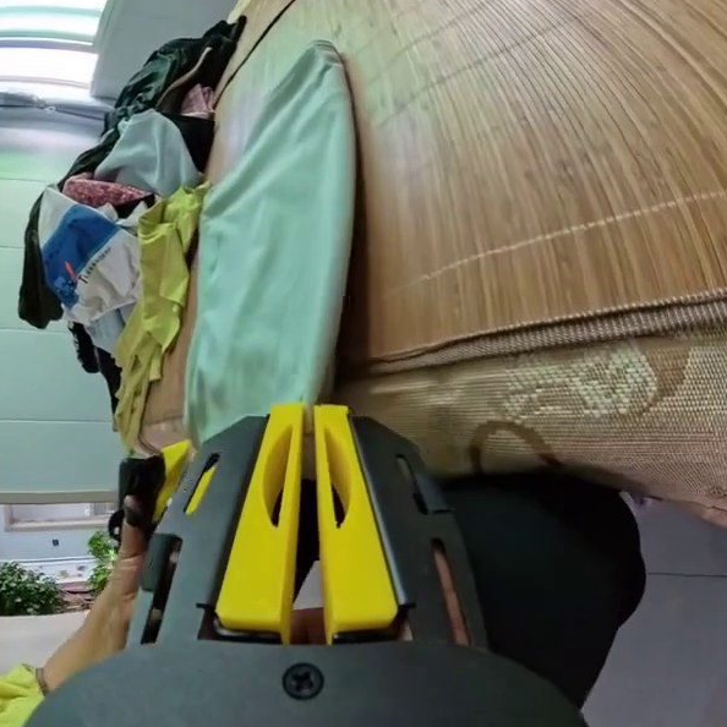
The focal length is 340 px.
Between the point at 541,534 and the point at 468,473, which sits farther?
the point at 468,473

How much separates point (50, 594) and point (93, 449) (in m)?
1.77

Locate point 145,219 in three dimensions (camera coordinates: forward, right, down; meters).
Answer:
(0.604, -0.441, -0.324)

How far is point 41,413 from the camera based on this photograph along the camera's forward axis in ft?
4.96

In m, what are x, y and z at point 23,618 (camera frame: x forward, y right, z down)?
(1.163, -2.417, 1.757)

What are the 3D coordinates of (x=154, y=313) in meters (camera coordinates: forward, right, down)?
(0.658, -0.445, -0.123)

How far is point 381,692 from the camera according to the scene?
3.7 centimetres

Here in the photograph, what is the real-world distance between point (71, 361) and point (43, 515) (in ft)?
9.32

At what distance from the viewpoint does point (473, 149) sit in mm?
180

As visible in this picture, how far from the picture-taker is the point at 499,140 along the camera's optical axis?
6.64 inches

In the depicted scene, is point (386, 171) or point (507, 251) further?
point (386, 171)

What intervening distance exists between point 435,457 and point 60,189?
1.10 m

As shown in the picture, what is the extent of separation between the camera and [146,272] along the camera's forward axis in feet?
2.07

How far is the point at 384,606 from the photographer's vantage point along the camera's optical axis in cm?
5.6

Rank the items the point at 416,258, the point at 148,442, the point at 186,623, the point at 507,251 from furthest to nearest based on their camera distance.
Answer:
the point at 148,442
the point at 416,258
the point at 507,251
the point at 186,623

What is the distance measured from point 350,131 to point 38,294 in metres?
1.06

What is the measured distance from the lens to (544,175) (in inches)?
5.87

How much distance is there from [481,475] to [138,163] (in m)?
0.95

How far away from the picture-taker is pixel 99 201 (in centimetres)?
64.4

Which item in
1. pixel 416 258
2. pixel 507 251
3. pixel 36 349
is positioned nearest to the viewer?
pixel 507 251

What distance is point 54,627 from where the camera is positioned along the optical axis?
1209 millimetres

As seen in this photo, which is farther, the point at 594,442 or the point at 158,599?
the point at 594,442

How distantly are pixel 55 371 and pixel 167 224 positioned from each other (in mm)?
1882
